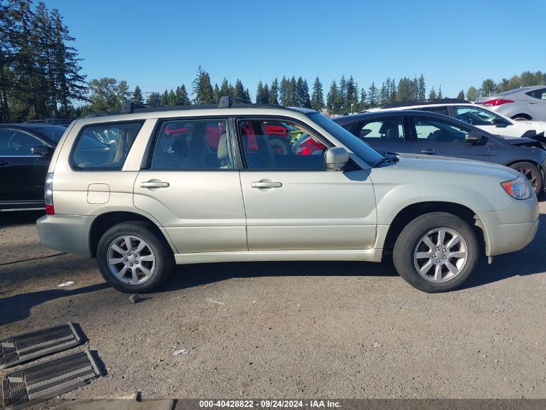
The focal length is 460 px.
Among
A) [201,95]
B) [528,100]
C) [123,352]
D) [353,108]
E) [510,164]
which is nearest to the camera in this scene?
[123,352]

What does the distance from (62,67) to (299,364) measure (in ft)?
168

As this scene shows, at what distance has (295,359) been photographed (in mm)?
3359

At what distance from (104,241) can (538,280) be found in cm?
438

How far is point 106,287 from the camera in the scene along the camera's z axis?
497 centimetres

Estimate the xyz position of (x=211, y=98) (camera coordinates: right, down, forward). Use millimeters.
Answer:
(-2425, -4234, 18330)

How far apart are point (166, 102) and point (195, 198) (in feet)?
104

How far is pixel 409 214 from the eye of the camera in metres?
4.59

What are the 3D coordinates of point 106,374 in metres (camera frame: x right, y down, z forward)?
(-1.19, 1.20, 3.29)

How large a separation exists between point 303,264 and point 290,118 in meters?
1.77

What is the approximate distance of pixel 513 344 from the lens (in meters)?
3.44

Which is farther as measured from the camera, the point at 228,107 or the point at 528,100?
the point at 528,100

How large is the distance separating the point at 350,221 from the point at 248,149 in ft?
4.02

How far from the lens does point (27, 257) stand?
20.1ft

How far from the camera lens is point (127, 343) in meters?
3.72

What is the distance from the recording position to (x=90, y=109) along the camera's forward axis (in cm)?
4720

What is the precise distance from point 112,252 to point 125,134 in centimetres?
122

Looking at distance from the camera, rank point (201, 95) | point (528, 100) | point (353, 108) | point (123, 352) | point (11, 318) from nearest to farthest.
1. point (123, 352)
2. point (11, 318)
3. point (528, 100)
4. point (201, 95)
5. point (353, 108)

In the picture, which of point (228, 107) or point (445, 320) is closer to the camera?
point (445, 320)

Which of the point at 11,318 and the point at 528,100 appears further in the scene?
the point at 528,100

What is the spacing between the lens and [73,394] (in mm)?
3060

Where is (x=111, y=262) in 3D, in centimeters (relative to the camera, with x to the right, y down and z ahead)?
(-163, 58, 467)

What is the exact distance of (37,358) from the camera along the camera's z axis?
11.6 feet
